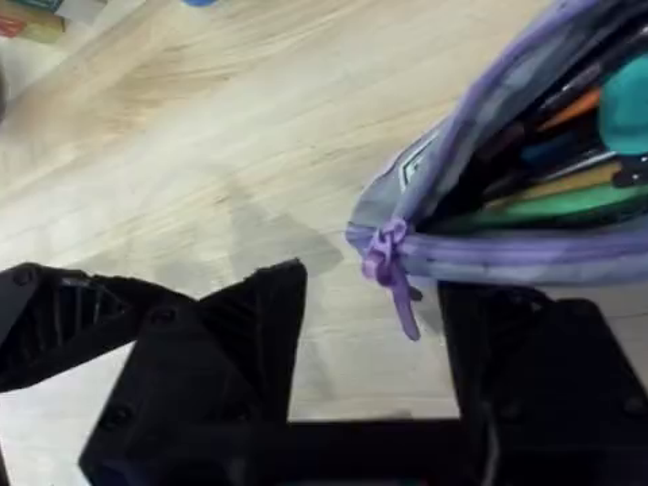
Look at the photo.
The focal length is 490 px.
Q1. How far back from the lens is the spot at (350, 315)? Give it in cm. Tell me briefly.
A1. It's 30.7 centimeters away.

Q2. Looking at this photo, what's the depth of the spot at (176, 266)? Give it in cm. Tell me briefly.
A2. Roughly 39.9 centimeters.

Q3. Distance of the spot at (421, 74) relative to the spot at (176, 266)? Give it in cm. Tell me briefly.
A3. 24.1 centimeters

Q4. Which has more distance from the camera: the spot at (421, 74) or the spot at (620, 70)? Tell me briefly.
A4. My answer is the spot at (421, 74).

Q5. Looking at this photo, is the spot at (289, 176) farther from the camera than the spot at (118, 111)?
A5. no

Q6. camera to the spot at (533, 261) distance pls
Give it in cm. Tell me briefly.
A6. 17.6 centimeters from the camera.

